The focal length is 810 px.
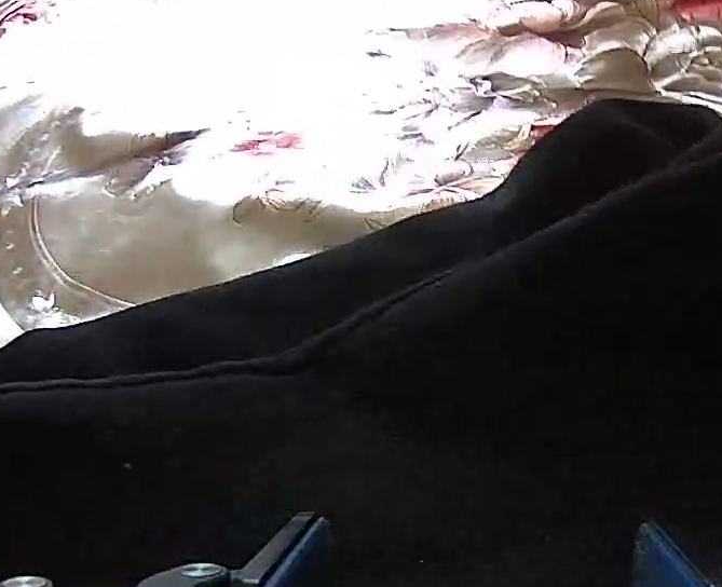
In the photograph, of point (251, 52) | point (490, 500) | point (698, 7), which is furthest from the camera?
point (251, 52)

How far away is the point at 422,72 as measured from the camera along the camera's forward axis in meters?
0.383

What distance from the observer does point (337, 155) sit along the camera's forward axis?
332mm

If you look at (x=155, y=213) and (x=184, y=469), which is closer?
(x=184, y=469)

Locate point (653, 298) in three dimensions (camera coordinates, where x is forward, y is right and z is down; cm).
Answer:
(16.0, 6.1, 0.1)

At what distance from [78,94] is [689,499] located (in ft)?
1.368

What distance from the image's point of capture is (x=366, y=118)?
0.355 metres

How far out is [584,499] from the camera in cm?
14.5

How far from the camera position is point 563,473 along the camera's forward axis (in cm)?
14.9

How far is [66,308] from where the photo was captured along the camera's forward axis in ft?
0.996

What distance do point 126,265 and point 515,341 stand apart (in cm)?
19.7

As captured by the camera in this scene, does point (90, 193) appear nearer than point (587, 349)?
No

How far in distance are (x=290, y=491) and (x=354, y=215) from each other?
0.501ft

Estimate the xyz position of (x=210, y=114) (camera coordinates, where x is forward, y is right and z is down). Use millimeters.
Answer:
(393, -76, -89)

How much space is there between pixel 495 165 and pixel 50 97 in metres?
0.293

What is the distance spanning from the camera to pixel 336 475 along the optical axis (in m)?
0.157

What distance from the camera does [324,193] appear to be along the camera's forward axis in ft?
1.018

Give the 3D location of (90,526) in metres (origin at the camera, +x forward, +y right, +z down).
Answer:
(0.161, -0.059, 0.048)

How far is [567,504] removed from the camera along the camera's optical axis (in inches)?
5.69

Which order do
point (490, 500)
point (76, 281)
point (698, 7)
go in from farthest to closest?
point (698, 7) > point (76, 281) > point (490, 500)

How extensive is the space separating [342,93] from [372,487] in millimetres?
264

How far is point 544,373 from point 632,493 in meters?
0.030

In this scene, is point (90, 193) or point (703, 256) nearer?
point (703, 256)
